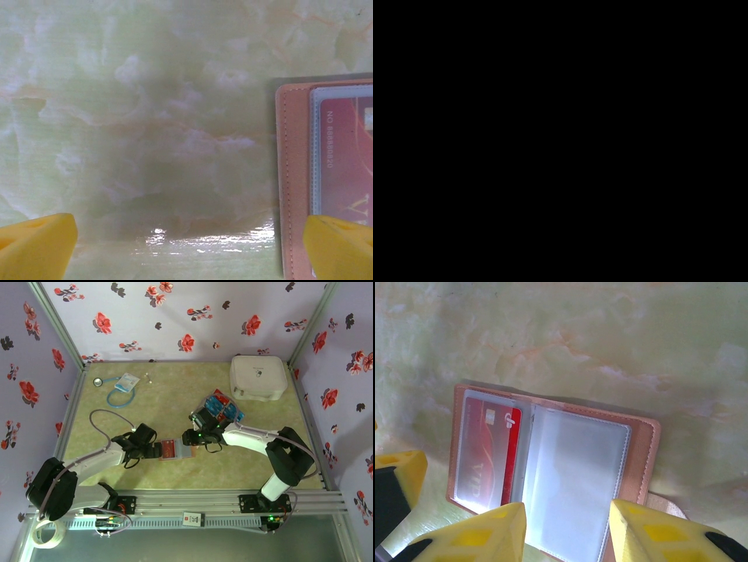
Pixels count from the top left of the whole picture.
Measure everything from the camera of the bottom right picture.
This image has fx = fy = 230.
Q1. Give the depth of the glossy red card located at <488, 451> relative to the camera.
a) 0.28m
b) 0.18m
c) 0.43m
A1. b

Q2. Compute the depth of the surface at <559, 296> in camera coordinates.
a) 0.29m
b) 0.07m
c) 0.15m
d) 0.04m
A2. c

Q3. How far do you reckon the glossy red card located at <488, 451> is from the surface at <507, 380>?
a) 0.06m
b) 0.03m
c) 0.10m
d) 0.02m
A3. a

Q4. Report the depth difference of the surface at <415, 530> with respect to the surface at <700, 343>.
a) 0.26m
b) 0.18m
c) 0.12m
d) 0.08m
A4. c

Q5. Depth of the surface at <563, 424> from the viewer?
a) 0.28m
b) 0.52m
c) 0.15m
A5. c

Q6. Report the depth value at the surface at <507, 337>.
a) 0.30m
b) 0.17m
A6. b

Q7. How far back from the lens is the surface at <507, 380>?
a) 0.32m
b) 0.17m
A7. b

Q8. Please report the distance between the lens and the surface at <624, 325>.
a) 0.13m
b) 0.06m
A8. a

